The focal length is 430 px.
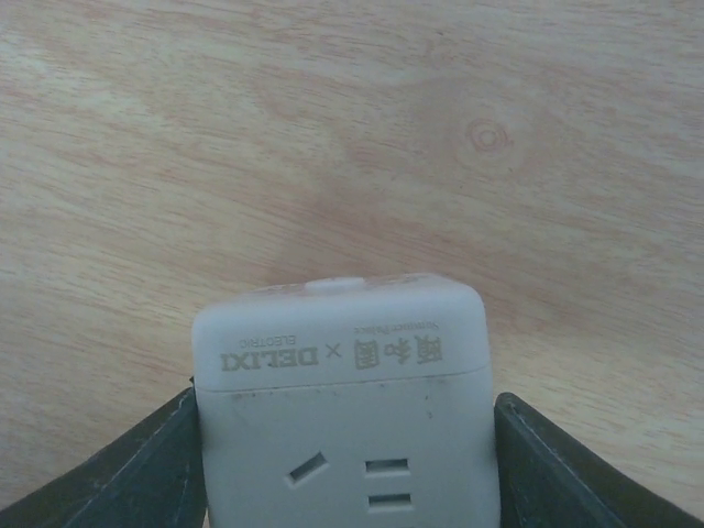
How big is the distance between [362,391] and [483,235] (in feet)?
0.239

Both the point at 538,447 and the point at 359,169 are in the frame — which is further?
the point at 359,169

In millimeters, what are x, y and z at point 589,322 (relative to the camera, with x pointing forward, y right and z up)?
(132, 74, -19)

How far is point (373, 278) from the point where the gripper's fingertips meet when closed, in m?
0.036

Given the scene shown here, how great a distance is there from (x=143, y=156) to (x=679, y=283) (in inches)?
6.65

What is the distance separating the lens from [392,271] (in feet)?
0.434

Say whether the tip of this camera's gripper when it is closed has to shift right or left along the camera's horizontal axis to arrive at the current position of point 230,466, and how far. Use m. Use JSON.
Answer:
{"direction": "left", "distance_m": 0.022}

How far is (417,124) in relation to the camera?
0.430 feet

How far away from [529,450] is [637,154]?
0.104 meters

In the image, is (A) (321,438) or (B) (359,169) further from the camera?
(B) (359,169)

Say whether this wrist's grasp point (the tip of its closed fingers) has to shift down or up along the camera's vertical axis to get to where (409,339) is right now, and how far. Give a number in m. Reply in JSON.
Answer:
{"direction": "up", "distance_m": 0.020}

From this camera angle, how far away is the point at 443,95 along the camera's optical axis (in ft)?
0.429

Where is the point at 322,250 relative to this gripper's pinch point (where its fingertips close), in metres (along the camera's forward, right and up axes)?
(0.037, -0.009, 0.037)

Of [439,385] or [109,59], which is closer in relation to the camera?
[439,385]

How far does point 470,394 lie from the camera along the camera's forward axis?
7.9 cm

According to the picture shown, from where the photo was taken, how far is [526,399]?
13.2 cm

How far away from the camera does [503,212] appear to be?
0.131 metres

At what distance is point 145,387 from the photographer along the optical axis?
0.134 metres

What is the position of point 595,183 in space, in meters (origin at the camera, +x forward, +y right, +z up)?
(0.131, 0.075, 0.024)

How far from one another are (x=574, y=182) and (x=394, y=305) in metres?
0.085

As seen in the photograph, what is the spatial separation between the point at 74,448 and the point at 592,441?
16.2cm

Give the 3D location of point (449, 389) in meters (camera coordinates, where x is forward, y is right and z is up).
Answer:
(0.078, 0.018, -0.023)

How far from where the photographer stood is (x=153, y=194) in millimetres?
133

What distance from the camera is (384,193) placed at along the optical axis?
13.2 cm
